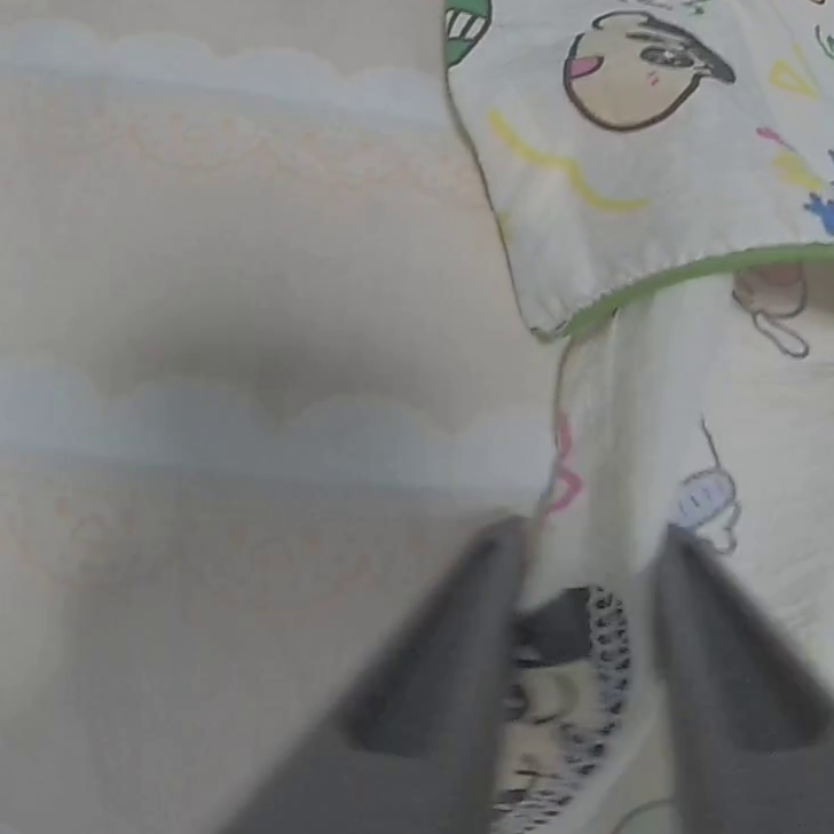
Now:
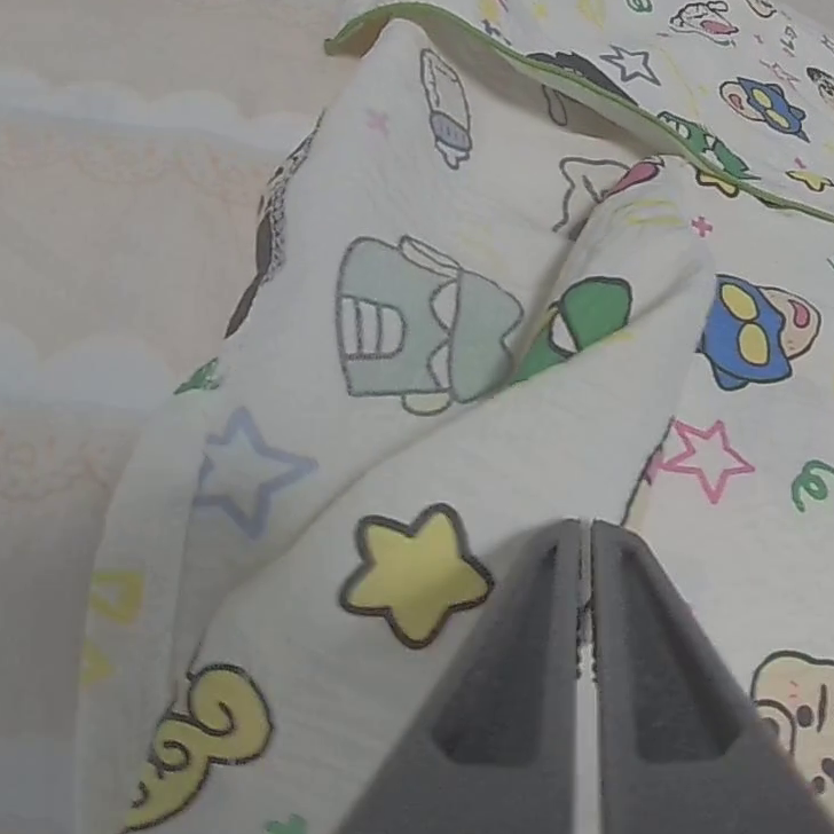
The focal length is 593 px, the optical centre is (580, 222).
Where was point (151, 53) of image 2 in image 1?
[103, 286]
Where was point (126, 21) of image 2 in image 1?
[62, 213]
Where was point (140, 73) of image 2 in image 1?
[86, 339]
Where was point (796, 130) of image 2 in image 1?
out of view
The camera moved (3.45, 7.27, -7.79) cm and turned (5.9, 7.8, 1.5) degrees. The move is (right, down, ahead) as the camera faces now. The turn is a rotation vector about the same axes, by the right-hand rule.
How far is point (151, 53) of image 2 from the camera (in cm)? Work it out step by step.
In image 1: (103, 286)
Lens distortion: too large to triangulate
Depth ≈ 15.1 cm
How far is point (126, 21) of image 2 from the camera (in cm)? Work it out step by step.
In image 1: (62, 213)
Lens distortion: too large to triangulate
Depth ≈ 15.3 cm
